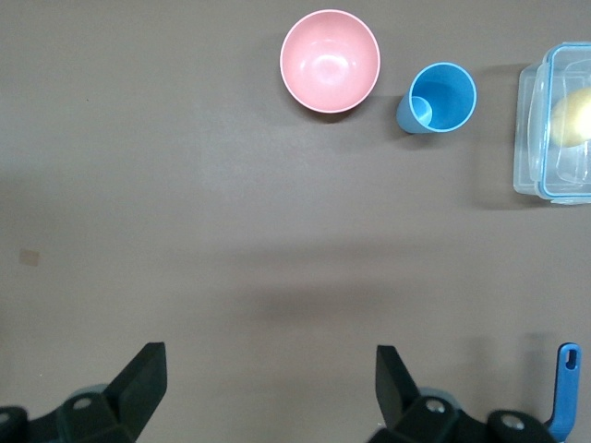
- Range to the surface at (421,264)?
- 56.4 cm
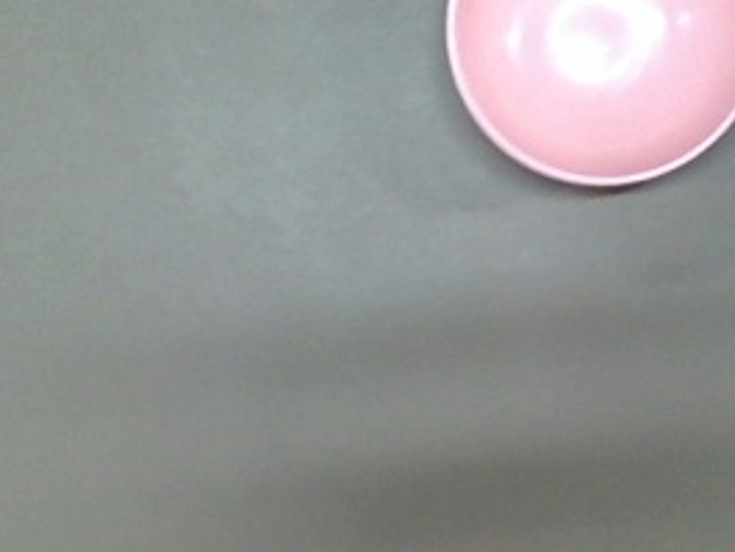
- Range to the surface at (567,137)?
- 50.1 cm
